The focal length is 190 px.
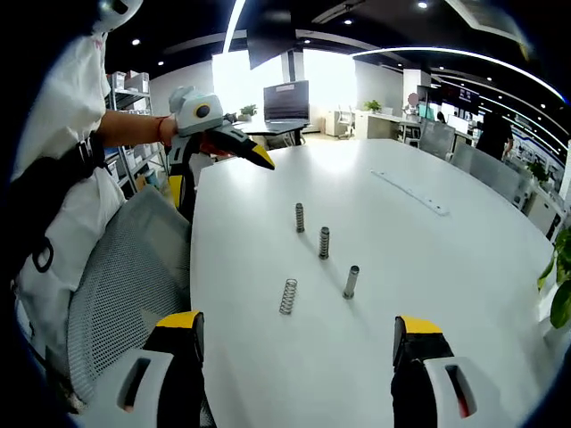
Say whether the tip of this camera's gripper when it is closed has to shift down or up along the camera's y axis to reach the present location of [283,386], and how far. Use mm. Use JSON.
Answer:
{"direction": "down", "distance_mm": 115}

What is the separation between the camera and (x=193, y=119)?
222 mm

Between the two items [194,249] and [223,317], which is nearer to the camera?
[223,317]

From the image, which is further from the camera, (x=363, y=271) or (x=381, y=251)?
(x=381, y=251)

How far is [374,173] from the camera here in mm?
584

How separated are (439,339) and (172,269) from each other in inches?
15.26

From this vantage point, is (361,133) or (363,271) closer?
(363,271)

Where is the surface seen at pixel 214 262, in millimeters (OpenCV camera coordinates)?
(-143, 62, 314)

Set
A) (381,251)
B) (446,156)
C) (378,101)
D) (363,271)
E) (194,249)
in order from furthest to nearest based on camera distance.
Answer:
(378,101)
(446,156)
(194,249)
(381,251)
(363,271)

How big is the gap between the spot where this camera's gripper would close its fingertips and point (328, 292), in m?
0.14

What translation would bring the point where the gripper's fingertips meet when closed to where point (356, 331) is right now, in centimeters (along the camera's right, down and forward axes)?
(7.4, 6.9, 8.0)

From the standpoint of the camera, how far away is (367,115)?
10.569ft

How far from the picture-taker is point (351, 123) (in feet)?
12.65

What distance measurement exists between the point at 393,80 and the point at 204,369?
670.1cm

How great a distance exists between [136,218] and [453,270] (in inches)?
23.96

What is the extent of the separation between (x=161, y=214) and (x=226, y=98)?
4.14 m

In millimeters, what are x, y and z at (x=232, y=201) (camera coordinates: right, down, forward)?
(-167, -72, 485)

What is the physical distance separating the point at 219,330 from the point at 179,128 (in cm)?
29.9

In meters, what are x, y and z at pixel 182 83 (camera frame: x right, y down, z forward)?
(-2.369, -3.057, 2.576)

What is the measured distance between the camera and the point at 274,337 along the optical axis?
20.7cm

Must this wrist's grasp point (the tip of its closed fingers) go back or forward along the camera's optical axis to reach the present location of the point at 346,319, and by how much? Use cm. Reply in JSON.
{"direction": "forward", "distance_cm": 9.4}

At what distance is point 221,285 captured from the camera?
274 millimetres

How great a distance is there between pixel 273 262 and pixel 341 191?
0.28m

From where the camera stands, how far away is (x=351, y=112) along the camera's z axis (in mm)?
3709

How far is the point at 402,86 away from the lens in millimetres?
3982

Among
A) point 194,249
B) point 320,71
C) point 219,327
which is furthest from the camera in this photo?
point 320,71

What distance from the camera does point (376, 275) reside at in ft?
0.89
